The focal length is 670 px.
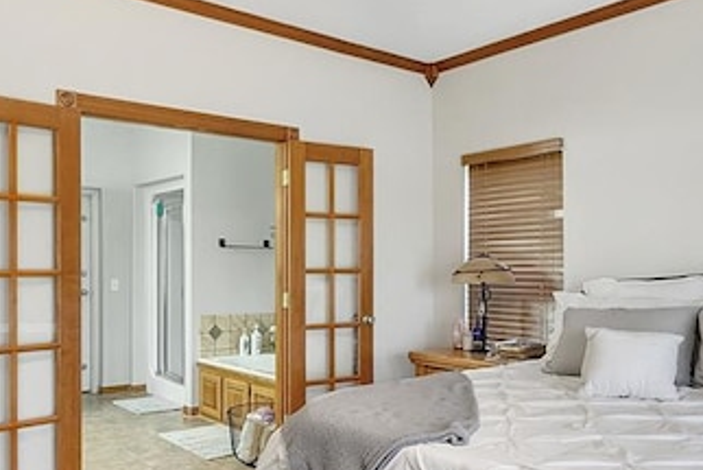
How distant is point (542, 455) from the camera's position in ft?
6.25

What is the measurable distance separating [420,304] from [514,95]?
5.30ft

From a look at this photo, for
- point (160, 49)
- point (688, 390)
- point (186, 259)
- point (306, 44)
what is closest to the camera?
point (688, 390)

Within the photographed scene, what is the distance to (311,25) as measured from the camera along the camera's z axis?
420 centimetres

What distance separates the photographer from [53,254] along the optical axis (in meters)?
3.26

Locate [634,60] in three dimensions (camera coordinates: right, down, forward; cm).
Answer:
(158, -97, 383)

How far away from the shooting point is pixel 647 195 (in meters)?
3.75

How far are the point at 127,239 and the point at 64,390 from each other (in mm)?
3871

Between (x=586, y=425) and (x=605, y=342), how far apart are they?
704mm

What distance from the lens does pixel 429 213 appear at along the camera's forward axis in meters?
5.03

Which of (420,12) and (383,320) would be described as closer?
(420,12)

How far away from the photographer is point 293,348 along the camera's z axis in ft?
13.7

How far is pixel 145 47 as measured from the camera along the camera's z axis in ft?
12.0

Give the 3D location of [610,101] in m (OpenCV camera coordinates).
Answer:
(1.49, -0.76, 3.94)

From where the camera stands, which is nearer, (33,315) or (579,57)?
(33,315)

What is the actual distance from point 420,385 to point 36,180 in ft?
6.82

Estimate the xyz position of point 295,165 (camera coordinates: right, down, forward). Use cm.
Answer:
(-35, -43, 424)

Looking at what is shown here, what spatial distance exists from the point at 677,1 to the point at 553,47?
2.57 feet

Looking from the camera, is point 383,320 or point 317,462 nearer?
point 317,462

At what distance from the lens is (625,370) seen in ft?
9.06

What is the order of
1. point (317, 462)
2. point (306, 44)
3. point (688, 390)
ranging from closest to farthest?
point (317, 462)
point (688, 390)
point (306, 44)

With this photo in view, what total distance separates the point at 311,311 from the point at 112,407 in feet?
9.25

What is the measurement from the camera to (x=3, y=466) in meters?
3.04
